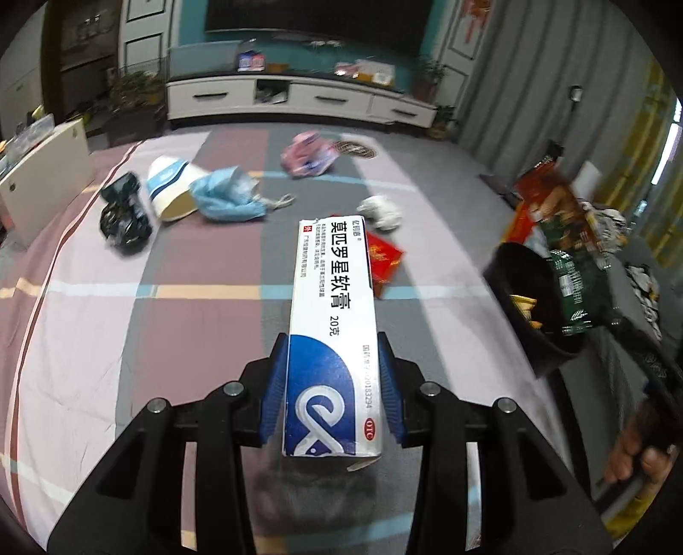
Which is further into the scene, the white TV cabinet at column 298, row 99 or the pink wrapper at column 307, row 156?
The white TV cabinet

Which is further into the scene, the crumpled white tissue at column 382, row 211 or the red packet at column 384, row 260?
The crumpled white tissue

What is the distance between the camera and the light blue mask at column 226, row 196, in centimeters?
26.3 centimeters

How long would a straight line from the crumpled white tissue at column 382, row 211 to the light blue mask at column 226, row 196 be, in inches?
7.2 inches

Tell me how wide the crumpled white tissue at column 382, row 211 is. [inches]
2.1 inches

